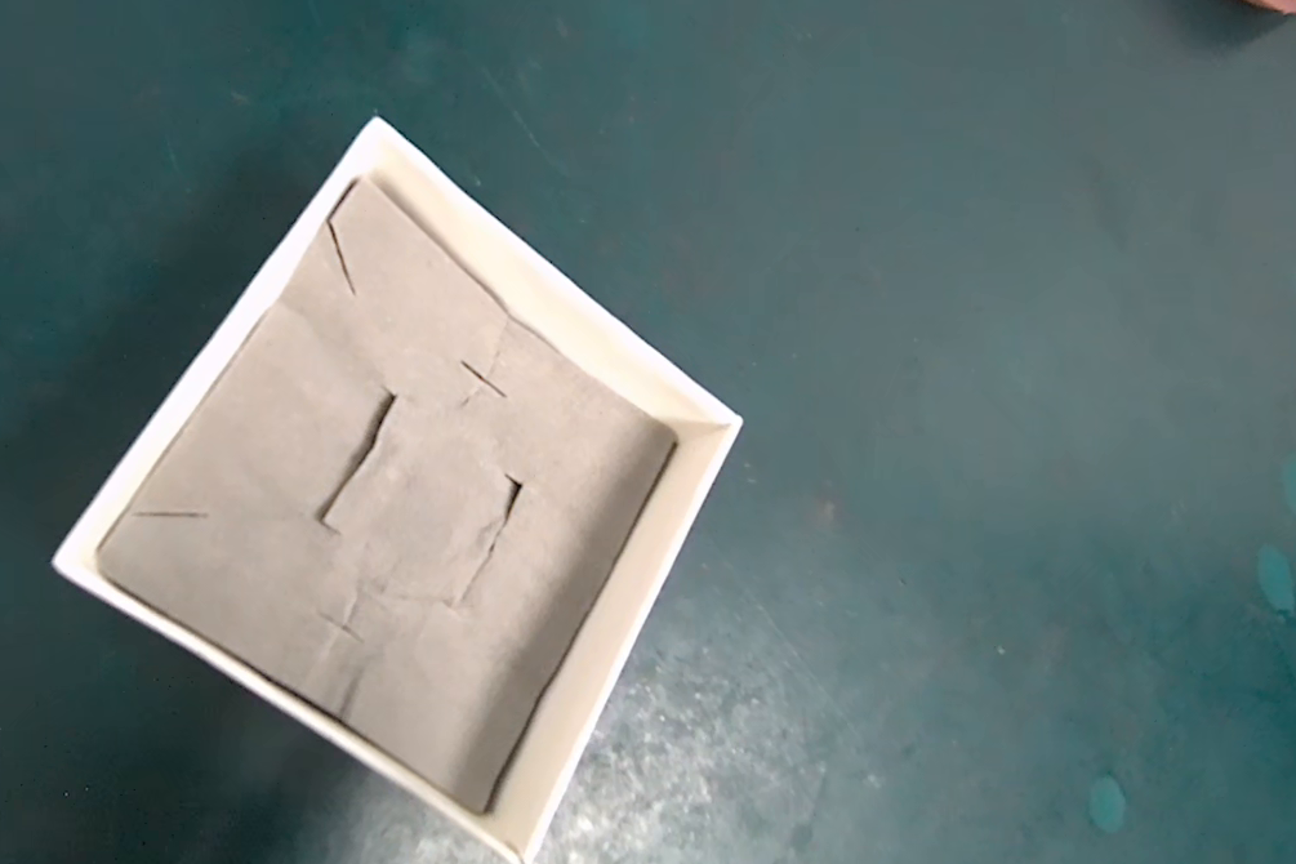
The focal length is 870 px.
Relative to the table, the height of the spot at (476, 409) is 0.6 inches.
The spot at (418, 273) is 0.7 inches above the table.
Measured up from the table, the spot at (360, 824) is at 0.0 inches.
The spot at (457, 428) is 0.6 inches above the table.
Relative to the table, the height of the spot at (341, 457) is 0.6 inches.
